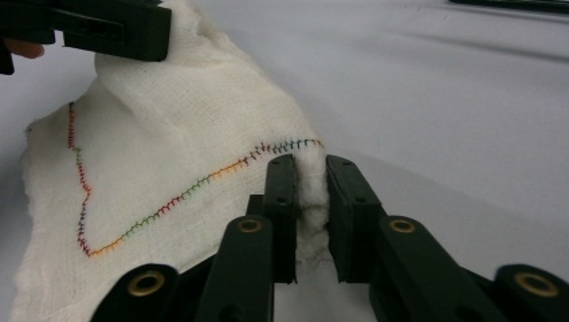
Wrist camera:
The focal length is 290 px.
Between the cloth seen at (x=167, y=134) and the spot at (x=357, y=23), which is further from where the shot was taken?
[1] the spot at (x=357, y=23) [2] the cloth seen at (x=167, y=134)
[1] the spot at (x=357, y=23)

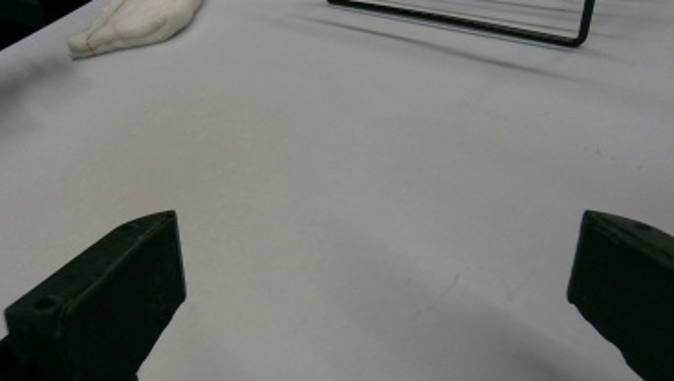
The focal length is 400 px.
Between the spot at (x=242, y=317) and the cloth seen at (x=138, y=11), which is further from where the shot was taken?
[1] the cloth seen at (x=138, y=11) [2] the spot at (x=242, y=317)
[1] the cloth seen at (x=138, y=11)

